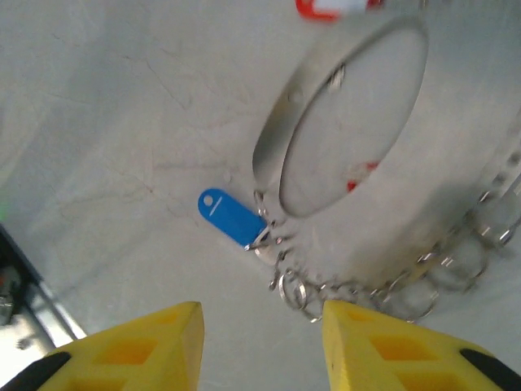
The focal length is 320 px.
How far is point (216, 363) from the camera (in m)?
0.213
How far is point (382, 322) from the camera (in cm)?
7.4
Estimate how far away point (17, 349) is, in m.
0.334
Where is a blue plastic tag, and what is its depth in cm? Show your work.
Pixel: (230, 216)
Edge pixels: (219, 229), (239, 203)
Size in the image = √((239 - 219)² + (229 - 203)²) = 33 px
True size ≈ 2.1 cm
Depth = focal length × true size / size in the image = 320 × 2.1 / 33 = 20.4 cm
